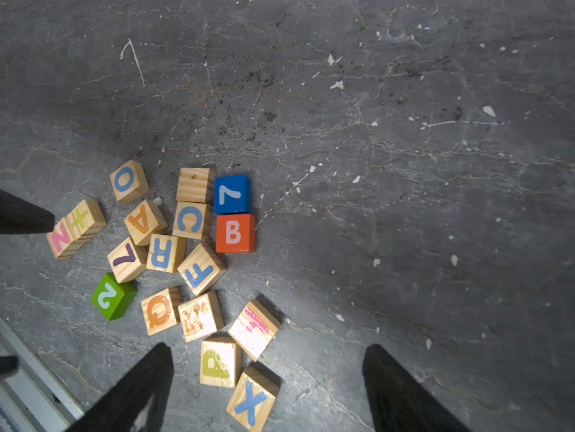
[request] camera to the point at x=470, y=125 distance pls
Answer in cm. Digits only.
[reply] 18.8
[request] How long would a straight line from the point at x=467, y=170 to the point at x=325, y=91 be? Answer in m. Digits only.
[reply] 0.124
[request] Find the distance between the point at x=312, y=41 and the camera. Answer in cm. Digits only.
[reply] 22.4
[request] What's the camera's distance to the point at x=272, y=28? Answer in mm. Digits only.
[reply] 235
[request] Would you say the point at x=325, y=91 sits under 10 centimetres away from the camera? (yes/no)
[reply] no
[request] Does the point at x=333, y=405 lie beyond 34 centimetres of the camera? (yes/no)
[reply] no
